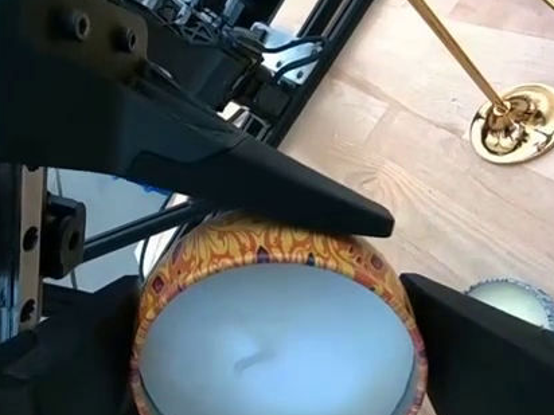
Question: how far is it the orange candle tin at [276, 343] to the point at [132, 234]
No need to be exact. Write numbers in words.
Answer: Forty-eight centimetres.

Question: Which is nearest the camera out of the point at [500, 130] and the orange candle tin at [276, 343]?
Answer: The orange candle tin at [276, 343].

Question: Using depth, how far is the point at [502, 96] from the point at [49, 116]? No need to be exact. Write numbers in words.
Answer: Thirty-nine centimetres.

